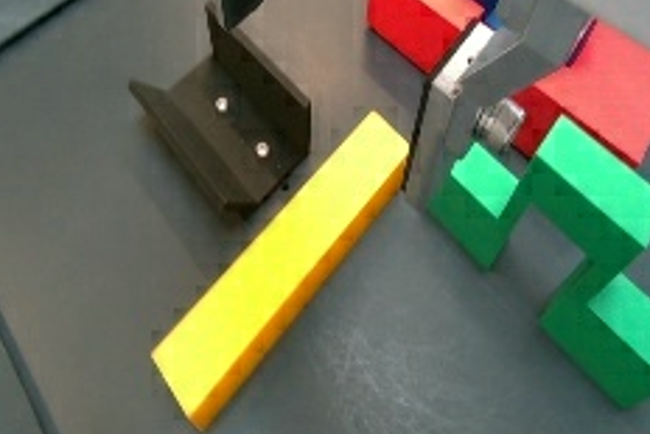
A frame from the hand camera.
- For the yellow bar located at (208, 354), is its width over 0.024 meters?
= Yes
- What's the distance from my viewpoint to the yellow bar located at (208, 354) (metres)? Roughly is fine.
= 0.25
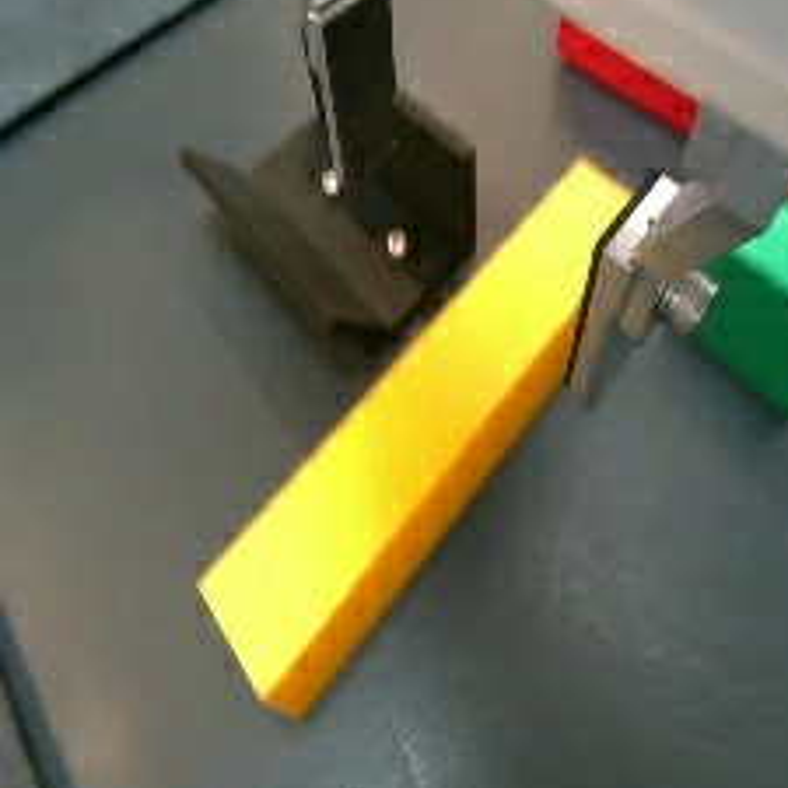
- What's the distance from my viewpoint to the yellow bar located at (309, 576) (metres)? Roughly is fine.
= 0.17
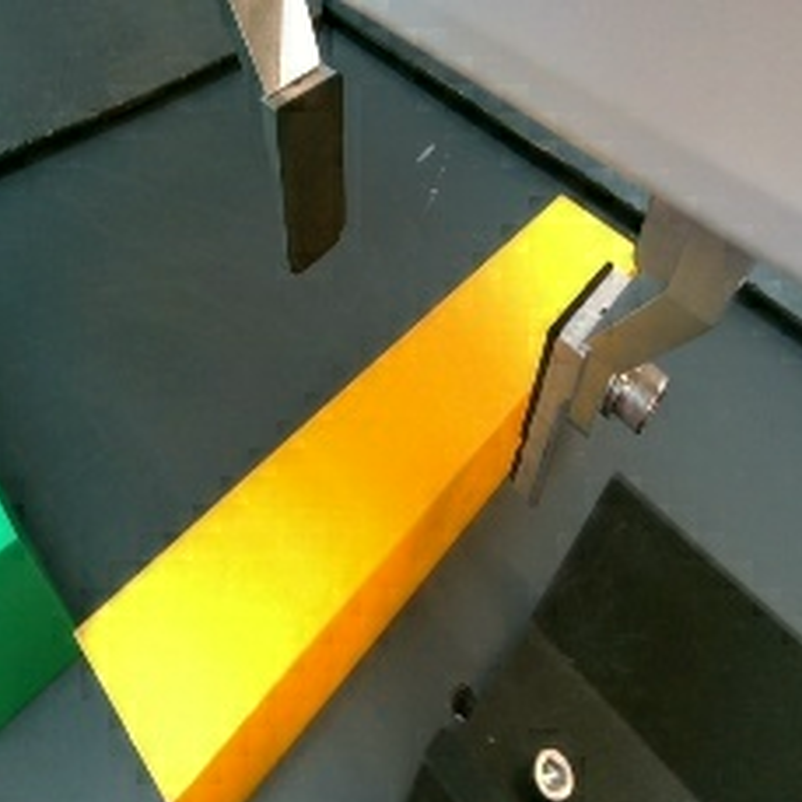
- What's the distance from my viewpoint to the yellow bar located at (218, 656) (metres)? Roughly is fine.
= 0.12
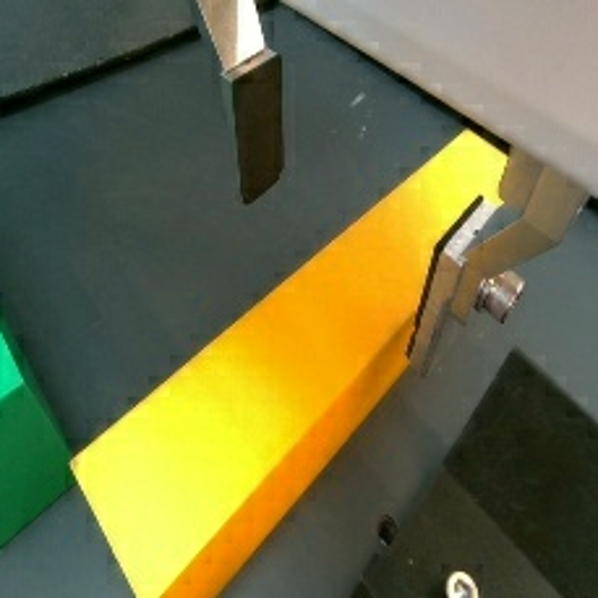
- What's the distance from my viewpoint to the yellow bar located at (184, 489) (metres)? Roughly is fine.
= 0.10
